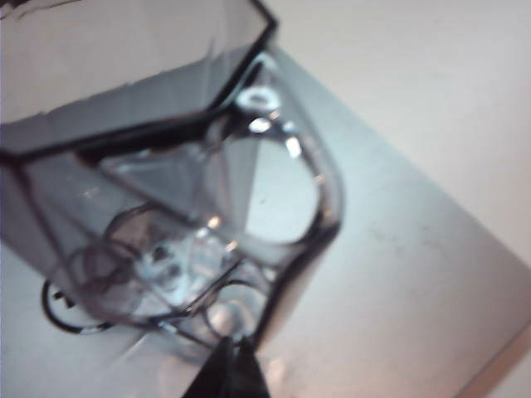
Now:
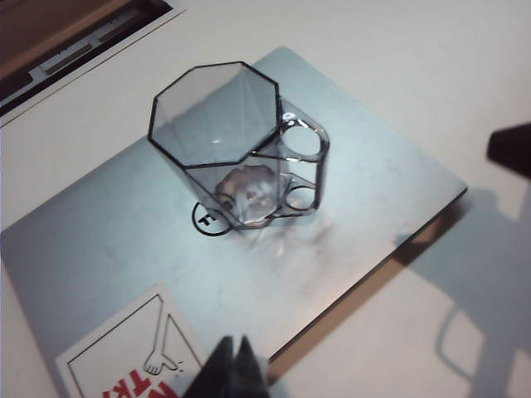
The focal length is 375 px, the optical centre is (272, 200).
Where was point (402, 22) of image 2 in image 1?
[419, 53]
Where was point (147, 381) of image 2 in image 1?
out of view
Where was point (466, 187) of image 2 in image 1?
out of view
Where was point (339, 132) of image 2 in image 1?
[340, 170]
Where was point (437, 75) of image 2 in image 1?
[470, 120]
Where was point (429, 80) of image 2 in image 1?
[459, 126]
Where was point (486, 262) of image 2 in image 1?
out of view
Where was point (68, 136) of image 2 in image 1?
out of view
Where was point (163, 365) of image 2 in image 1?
out of view
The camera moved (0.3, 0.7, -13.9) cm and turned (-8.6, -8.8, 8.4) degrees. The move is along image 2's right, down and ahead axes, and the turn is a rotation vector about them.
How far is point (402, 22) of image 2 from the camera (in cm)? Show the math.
Match in image 1: (419, 53)
Lens distortion: small
With the camera's turn undone = (419, 53) rotated by (8.6, 8.8, -8.4) degrees = (474, -60)
Disparity in y = -60 - 22 = -82 px
Pixels from centre = -60 - 200 = -260 px
Depth = (focal length · move down - pixels from centre · move ahead) / disparity = (375 · 0.7 - (-260) · (-13.9)) / (-82) = (262.5 - 3614) / (-82) = -3351.5 / (-82) = 40.9 cm
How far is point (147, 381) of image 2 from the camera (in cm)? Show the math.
Match in image 1: out of view, so can't triangulate
Depth ≈ 25.3 cm
